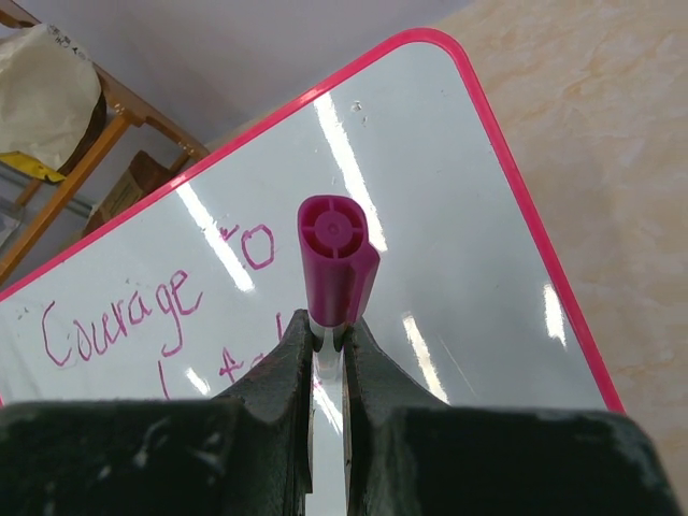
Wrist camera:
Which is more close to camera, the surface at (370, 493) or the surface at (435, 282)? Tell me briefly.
The surface at (370, 493).

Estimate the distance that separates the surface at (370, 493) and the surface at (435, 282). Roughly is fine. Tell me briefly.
Around 0.14 m.

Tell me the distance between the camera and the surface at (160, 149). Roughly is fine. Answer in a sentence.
The camera is 0.67 m from the surface at (160, 149).

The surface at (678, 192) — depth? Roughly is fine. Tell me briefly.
Depth: 0.26 m.

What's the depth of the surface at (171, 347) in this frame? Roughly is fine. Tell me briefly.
Looks like 0.26 m.

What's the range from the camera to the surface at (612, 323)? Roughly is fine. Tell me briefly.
Depth: 0.26 m.

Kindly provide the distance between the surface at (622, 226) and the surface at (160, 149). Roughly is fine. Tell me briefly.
Around 0.64 m.

